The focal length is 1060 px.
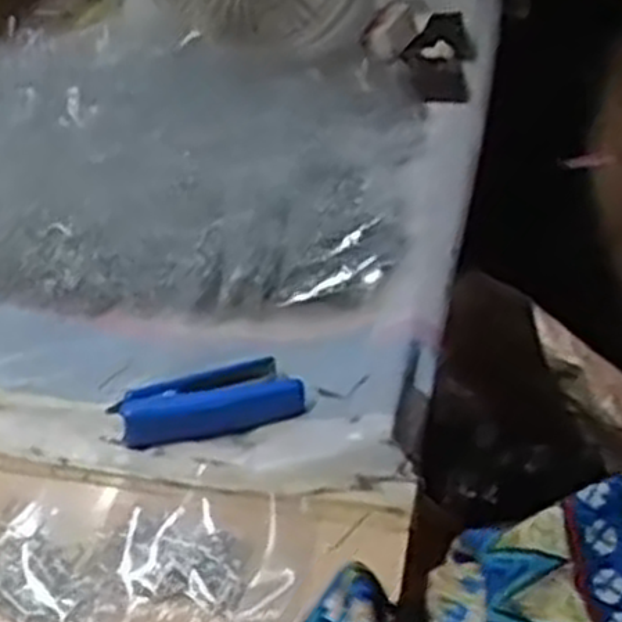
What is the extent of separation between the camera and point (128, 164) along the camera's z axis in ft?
2.327

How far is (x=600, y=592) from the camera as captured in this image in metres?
0.346

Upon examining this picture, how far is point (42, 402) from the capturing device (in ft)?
1.960

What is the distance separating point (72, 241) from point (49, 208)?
0.110 ft

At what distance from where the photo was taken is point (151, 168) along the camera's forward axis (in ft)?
2.283

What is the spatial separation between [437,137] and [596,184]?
1.901ft

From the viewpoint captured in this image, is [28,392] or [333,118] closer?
[28,392]

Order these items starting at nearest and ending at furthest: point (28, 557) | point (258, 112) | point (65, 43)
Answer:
point (28, 557), point (258, 112), point (65, 43)

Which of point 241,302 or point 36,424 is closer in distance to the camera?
point 36,424

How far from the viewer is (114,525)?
508 mm

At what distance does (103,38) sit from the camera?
87.9 cm

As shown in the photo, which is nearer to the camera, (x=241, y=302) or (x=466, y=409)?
(x=241, y=302)

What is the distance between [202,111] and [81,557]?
0.373 meters

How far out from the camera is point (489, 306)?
95.3cm

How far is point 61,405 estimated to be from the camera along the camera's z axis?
0.594 meters

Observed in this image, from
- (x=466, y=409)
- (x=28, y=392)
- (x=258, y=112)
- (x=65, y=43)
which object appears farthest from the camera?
(x=466, y=409)

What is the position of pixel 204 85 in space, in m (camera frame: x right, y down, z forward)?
(-0.079, -0.168, 0.792)

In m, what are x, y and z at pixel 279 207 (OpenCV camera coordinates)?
(-0.020, -0.067, 0.681)

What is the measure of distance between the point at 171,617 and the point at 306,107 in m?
0.426

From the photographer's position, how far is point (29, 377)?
0.615 metres

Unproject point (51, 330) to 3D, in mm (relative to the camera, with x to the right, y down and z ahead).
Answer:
(-159, 12, 653)

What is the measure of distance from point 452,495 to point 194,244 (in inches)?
14.61

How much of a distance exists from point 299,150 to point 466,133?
0.233m
